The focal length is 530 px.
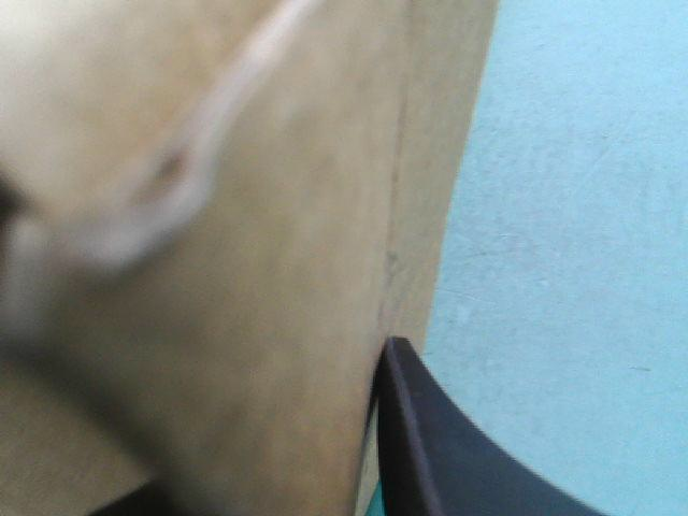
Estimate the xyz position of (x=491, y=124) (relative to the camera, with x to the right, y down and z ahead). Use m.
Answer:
(0.076, -0.056, 0.273)

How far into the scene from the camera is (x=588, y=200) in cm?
24.2

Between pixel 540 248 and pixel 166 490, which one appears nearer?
pixel 166 490

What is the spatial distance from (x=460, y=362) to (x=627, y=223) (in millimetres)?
100

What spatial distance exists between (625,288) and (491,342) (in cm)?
6.0

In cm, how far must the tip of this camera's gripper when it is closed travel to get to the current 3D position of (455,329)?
10.1

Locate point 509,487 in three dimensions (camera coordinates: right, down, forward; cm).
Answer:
(2.0, 3.1, 6.5)

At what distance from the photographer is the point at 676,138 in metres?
0.26

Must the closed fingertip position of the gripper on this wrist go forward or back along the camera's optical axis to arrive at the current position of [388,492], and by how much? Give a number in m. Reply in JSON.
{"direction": "back", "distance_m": 0.024}

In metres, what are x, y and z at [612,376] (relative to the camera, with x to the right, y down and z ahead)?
(0.099, 0.053, 0.198)

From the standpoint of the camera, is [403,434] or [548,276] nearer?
[403,434]

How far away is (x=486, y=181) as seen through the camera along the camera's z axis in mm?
253

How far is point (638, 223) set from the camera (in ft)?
0.77

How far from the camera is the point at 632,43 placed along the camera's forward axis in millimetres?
297

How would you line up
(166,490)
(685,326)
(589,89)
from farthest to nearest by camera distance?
1. (589,89)
2. (685,326)
3. (166,490)

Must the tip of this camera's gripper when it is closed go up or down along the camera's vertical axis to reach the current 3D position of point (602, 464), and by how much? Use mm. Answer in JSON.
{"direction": "down", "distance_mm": 46}

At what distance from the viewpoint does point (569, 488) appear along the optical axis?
178 mm

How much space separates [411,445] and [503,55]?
0.27m

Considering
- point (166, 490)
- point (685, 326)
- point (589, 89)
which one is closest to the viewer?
point (166, 490)

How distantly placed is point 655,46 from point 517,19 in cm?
7.6

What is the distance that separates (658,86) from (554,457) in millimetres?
201

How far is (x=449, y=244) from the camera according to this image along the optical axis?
0.774 ft

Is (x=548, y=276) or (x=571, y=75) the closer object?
(x=548, y=276)

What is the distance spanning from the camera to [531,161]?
0.843ft

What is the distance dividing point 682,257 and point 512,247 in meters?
0.07

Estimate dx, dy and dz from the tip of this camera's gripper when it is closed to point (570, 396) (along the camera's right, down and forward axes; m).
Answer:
(0.082, 0.027, 0.073)

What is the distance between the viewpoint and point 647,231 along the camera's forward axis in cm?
23.1
